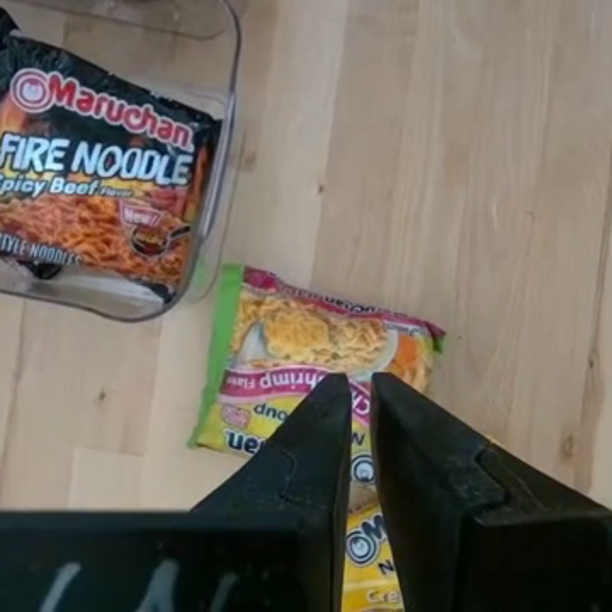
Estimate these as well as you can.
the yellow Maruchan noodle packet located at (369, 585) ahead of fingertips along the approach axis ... 15.3 cm
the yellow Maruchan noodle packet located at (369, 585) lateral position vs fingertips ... Right 2.3 cm
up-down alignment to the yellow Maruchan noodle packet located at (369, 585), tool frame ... Down 20.8 cm
